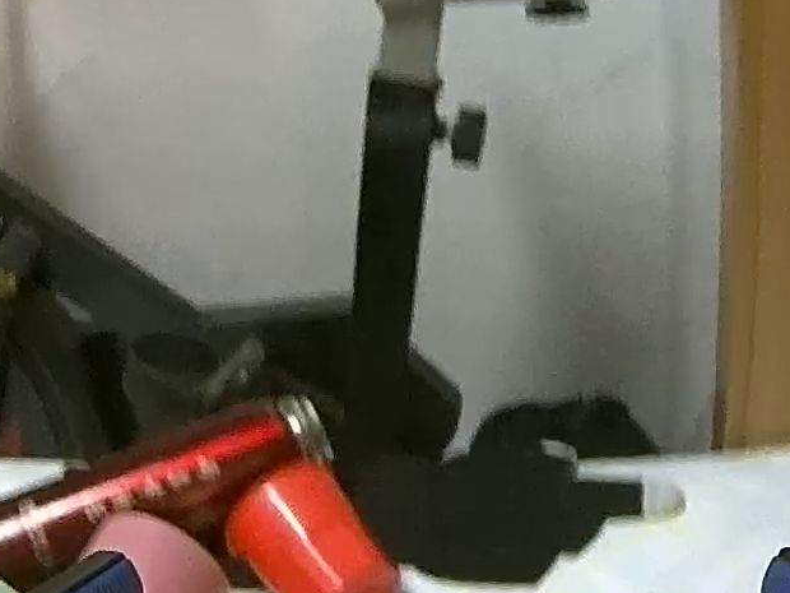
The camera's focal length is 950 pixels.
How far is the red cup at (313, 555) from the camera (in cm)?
43.9
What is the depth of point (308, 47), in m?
1.057
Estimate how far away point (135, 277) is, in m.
0.927
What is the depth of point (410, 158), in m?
0.803
